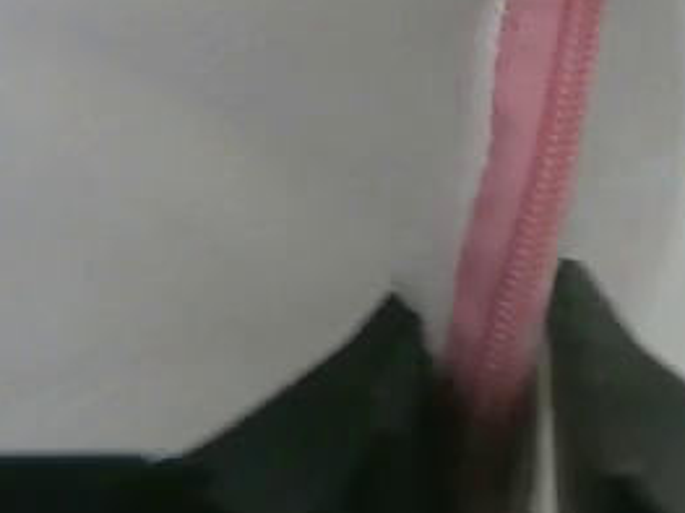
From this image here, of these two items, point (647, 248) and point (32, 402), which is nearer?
point (32, 402)

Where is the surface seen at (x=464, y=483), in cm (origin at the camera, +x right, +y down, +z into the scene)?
(1.5, 2.8, 12.8)

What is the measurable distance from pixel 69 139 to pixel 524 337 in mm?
247

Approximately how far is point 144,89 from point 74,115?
2.4cm

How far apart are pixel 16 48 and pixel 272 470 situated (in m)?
0.30

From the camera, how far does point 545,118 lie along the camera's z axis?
11.5 centimetres

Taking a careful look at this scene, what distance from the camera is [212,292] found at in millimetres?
327

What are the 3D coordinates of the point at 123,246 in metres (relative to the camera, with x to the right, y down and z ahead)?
(-0.067, -0.004, 0.331)

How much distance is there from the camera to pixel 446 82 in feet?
1.15

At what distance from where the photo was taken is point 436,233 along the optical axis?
335 millimetres

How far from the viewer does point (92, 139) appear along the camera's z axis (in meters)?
0.34

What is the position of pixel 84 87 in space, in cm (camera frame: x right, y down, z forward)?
(-8.4, -5.7, 34.6)

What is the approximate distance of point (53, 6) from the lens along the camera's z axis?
1.163 feet

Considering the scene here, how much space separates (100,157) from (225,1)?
0.07 meters

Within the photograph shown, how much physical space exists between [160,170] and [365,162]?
0.07m

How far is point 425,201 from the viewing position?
0.34 metres

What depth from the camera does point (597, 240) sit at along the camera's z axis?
337 mm

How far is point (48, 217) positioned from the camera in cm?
33.3
